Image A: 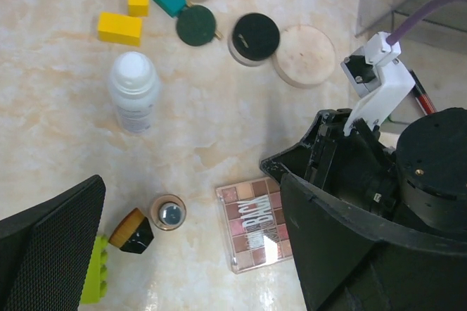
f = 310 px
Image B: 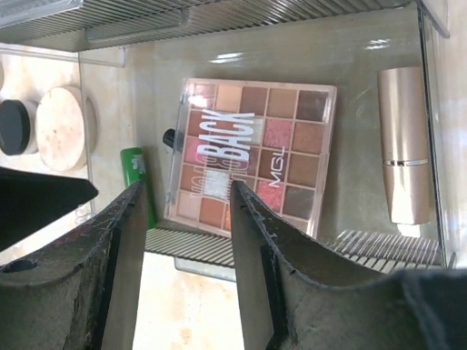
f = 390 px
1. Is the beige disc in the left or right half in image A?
right
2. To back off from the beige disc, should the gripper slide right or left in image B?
right
